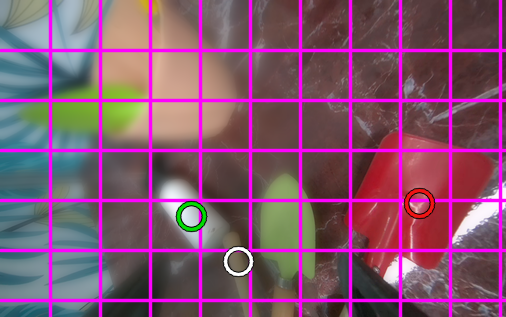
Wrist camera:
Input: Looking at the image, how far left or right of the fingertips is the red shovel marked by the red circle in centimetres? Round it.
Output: 14 cm to the right
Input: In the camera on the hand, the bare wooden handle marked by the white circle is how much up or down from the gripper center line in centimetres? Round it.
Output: 11 cm down
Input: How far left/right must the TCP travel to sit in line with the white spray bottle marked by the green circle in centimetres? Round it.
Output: 8 cm to the left
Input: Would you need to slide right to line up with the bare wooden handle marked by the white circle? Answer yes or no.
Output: No
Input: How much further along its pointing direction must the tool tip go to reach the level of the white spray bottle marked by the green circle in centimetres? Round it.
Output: About 11 cm
